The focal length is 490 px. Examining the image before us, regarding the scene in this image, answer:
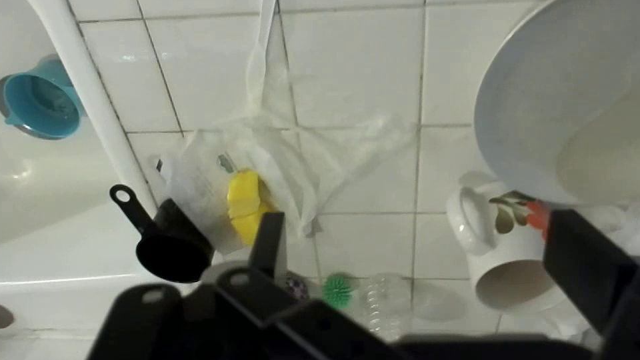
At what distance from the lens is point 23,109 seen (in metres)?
0.70

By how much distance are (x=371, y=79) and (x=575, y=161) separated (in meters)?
0.19

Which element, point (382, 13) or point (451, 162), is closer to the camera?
point (382, 13)

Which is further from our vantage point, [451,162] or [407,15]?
[451,162]

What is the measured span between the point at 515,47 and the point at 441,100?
7.4 centimetres

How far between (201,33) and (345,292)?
1.115 feet

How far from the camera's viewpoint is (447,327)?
0.64 metres

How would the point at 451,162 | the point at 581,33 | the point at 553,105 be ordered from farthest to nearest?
1. the point at 451,162
2. the point at 553,105
3. the point at 581,33

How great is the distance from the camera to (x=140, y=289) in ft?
0.35

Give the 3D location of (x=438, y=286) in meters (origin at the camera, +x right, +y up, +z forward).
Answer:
(0.140, -0.126, 0.580)

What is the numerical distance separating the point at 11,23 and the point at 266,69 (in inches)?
17.54

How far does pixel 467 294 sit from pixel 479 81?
0.29 meters

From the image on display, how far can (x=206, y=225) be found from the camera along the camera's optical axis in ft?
1.61

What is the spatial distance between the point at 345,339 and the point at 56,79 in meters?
0.70

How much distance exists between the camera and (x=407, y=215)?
50.7cm

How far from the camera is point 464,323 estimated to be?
0.63m

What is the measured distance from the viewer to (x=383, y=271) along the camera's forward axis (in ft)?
1.88

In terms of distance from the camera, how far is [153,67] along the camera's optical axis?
0.42 m

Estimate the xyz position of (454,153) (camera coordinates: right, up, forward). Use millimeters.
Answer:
(123, 24, 447)

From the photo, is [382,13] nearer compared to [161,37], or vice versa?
[382,13]

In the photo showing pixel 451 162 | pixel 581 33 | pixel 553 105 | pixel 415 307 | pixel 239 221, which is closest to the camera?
pixel 581 33

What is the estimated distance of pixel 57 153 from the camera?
81.9cm

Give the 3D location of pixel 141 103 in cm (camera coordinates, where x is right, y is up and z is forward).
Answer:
(-16.4, 7.1, 44.8)
